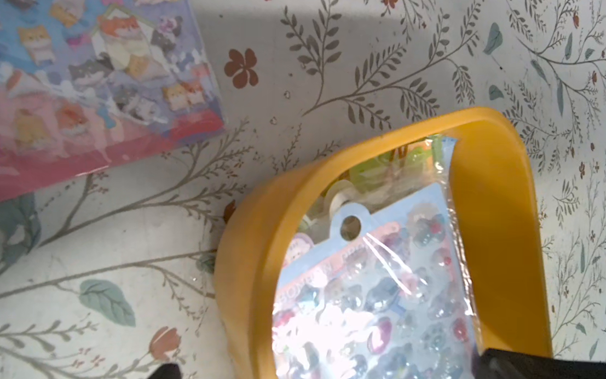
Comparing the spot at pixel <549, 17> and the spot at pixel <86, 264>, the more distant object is the spot at pixel <549, 17>.
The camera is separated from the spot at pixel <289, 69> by 17.4 centimetres.
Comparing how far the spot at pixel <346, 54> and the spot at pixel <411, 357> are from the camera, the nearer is the spot at pixel <411, 357>.
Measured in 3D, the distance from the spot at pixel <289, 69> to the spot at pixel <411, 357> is 13.2 centimetres.
